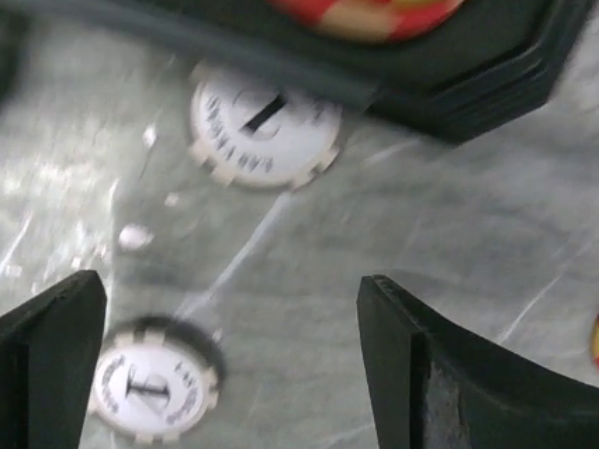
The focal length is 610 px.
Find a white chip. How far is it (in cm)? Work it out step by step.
Pixel: (266, 128)
Edges: (191, 121), (336, 140)
Apparent size = sqrt((336 - 191)^2 + (140 - 121)^2) = 146 px
Physical size: about 3.5 cm
Distance from the camera = focal length * physical size / apparent size = 610 * 3.5 / 146 = 14.6 cm
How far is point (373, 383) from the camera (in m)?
0.132
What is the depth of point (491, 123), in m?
0.094
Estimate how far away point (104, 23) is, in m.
0.089
